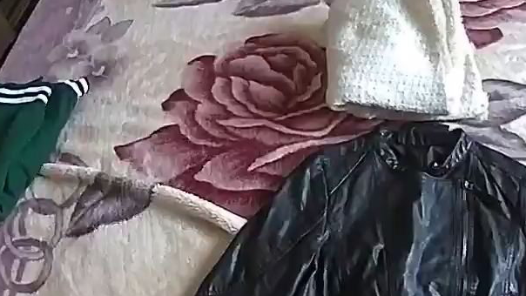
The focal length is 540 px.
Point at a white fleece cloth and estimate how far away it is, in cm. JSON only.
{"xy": [398, 43], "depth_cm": 83.1}
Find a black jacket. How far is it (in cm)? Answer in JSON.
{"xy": [417, 279], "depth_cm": 68.8}
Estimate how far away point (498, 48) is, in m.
0.969
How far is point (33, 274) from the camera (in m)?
0.735
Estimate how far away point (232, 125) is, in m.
0.870
